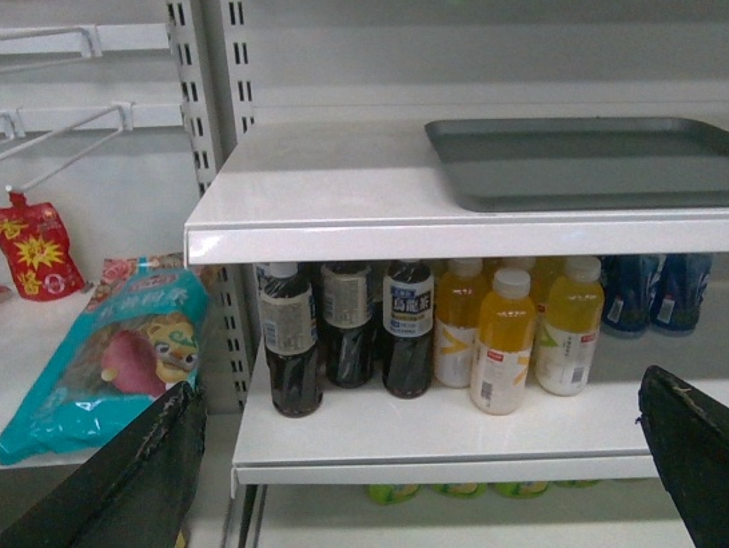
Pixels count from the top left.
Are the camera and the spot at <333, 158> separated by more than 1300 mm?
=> Nope.
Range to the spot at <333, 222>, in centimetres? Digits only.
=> 48.1
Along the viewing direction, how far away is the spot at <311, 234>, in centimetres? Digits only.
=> 47.5
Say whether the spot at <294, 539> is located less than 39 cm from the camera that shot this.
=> Nope.
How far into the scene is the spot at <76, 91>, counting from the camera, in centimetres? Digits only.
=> 74.8
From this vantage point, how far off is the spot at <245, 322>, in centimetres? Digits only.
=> 97.4
